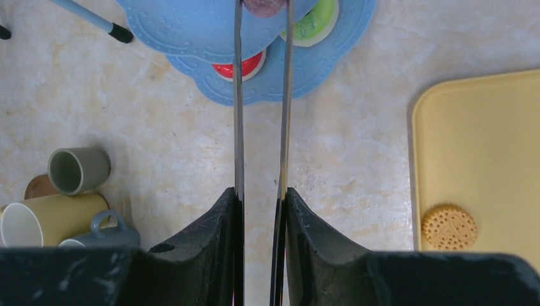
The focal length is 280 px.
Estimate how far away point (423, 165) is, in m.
0.290
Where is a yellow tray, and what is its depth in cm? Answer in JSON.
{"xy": [475, 114], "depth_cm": 27.1}
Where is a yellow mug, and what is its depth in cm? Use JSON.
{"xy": [44, 220], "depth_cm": 33.4}
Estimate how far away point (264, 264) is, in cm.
36.2
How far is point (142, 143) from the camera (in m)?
0.398
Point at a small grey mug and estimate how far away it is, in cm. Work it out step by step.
Pixel: (72, 168)
Endpoints: (77, 148), (80, 192)
Size in pixels = sqrt((80 - 77)**2 + (192 - 148)**2) = 44 px
Real size ~ 6.1 cm
Depth = focal length * real size / size in pixels = 280 * 6.1 / 44 = 38.8 cm
